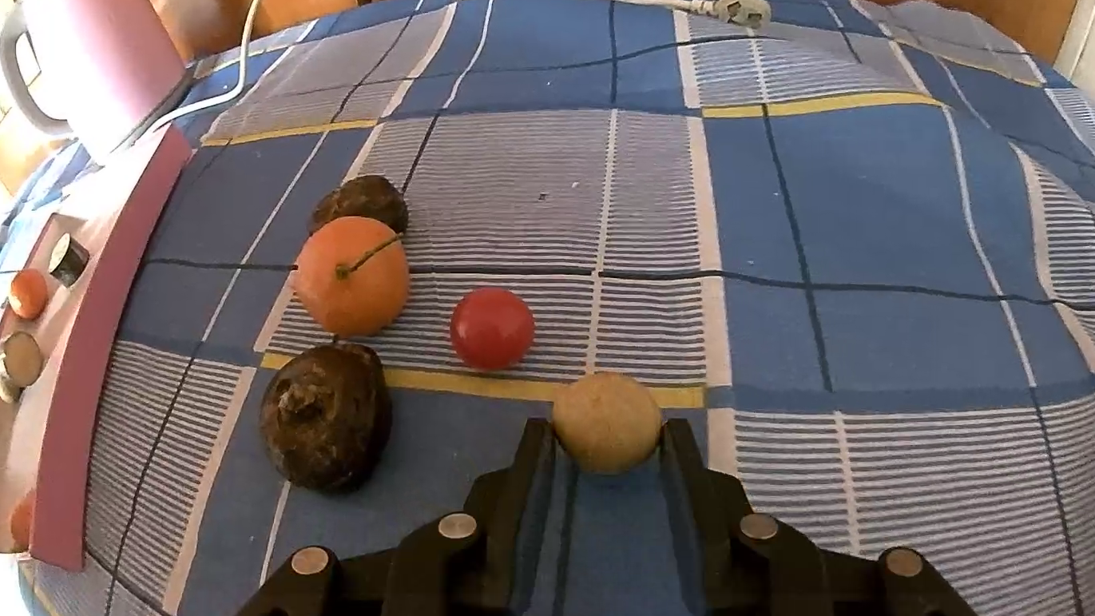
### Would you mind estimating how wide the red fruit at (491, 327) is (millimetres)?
Approximately 26 millimetres

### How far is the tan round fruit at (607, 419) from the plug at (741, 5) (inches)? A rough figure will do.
Approximately 11 inches

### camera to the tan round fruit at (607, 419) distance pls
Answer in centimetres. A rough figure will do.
Approximately 11 centimetres

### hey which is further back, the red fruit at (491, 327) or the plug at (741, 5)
The plug

